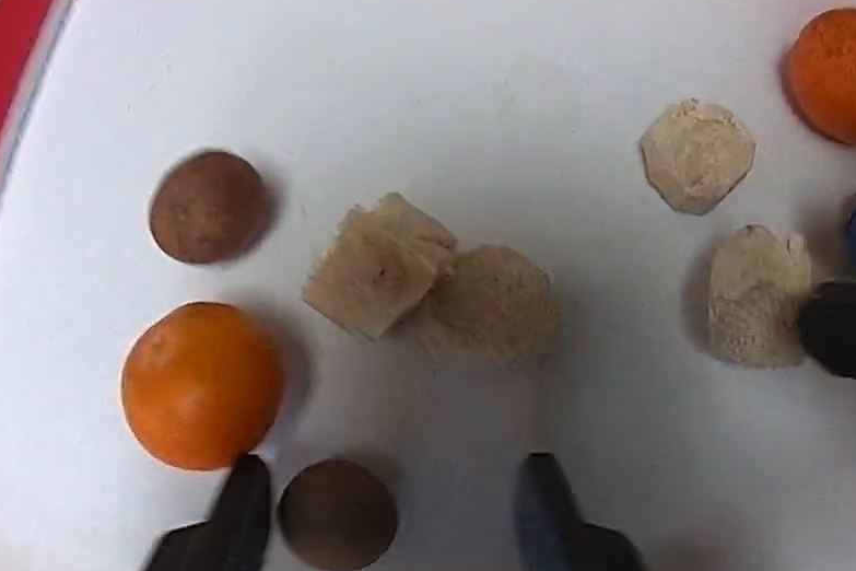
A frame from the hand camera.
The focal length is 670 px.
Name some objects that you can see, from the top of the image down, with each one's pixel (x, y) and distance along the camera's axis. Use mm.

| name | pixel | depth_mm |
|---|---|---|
| beige dried chunk | [694, 153] | 132 |
| brown round ball | [212, 207] | 132 |
| beige dried chunk | [402, 219] | 122 |
| beige dried chunk | [370, 278] | 117 |
| beige dried chunk | [760, 279] | 116 |
| beige dried chunk | [494, 303] | 126 |
| orange fruit | [202, 386] | 115 |

